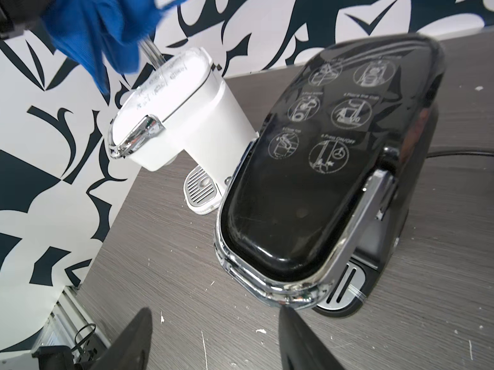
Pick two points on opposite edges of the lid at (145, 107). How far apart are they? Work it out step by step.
Real size: about 18.0 cm
Edge pixels: (112, 140), (205, 51)
Size in pixels = sqrt((205 - 112)^2 + (140 - 51)^2) = 129 px
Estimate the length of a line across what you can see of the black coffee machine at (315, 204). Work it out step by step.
Real size: about 18.8 cm
Edge pixels: (279, 305), (376, 38)
Size in pixels = sqrt((376 - 279)^2 + (305 - 38)^2) = 284 px
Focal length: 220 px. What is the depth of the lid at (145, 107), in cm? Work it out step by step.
Distance = focal length * real size / size in pixels = 220 * 18.0 / 129 = 30.7 cm
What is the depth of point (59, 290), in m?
0.64
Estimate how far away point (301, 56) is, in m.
0.53
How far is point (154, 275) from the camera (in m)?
0.49
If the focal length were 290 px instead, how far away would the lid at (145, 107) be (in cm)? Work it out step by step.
Distance = focal length * real size / size in pixels = 290 * 18.0 / 129 = 40.5 cm
